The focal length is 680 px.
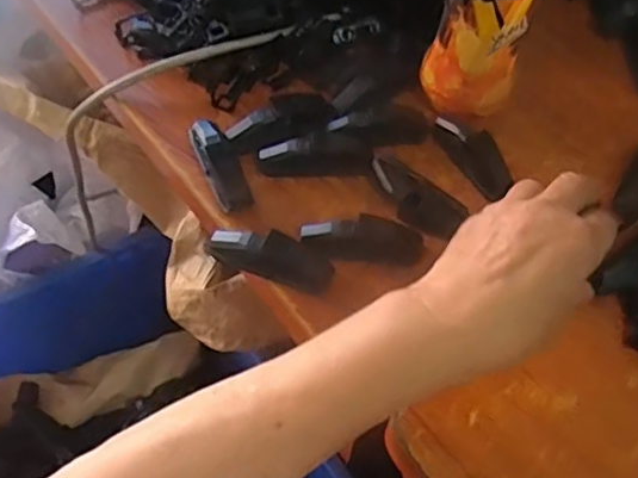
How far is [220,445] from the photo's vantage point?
0.30 meters

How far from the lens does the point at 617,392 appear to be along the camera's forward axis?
37.8 cm

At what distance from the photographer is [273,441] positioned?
11.91 inches

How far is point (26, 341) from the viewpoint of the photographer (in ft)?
2.58

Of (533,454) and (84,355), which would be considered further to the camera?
(84,355)

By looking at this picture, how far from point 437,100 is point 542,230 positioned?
172mm

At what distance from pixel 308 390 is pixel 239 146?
0.20m

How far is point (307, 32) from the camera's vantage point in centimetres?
50.6

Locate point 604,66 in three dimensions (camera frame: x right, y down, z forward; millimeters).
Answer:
(226, -137, 529)

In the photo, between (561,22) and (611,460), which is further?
(561,22)

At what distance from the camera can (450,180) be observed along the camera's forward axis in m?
0.46

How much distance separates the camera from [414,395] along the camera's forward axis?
0.31 meters

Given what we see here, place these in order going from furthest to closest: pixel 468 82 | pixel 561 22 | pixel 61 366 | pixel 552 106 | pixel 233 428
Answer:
pixel 61 366
pixel 561 22
pixel 552 106
pixel 468 82
pixel 233 428

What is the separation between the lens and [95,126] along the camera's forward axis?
67.1 centimetres

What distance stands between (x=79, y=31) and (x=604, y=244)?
0.41 m

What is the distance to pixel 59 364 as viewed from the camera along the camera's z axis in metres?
0.84

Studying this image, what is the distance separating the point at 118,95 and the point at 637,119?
377 mm

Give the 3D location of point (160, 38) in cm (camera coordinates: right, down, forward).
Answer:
(-11.1, -14.1, 49.0)

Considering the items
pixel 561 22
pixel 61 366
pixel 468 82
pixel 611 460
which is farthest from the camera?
pixel 61 366

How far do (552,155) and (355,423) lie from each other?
0.852ft

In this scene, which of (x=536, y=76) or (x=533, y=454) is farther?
(x=536, y=76)

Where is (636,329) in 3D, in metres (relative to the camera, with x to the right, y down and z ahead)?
(0.189, 0.054, 0.397)

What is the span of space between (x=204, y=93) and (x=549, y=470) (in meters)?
0.33
